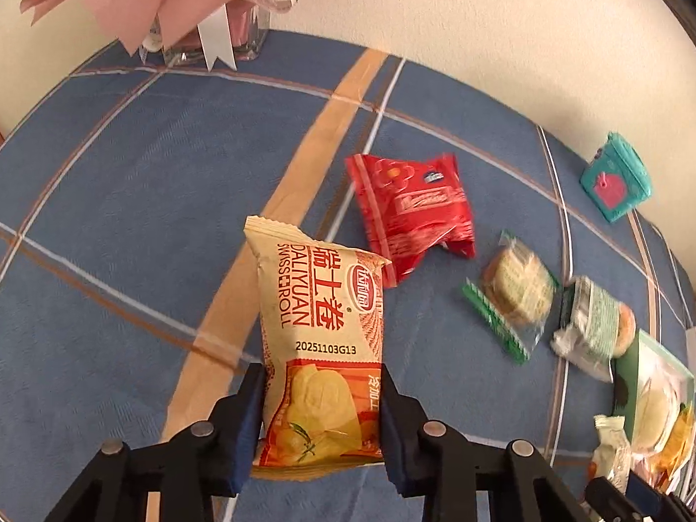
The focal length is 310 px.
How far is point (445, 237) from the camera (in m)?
0.156
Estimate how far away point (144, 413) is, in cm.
13.8
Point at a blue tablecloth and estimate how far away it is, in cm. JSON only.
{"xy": [117, 212], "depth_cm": 16.9}
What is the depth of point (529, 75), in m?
0.227
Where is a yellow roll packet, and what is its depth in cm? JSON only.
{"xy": [321, 346], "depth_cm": 9.3}
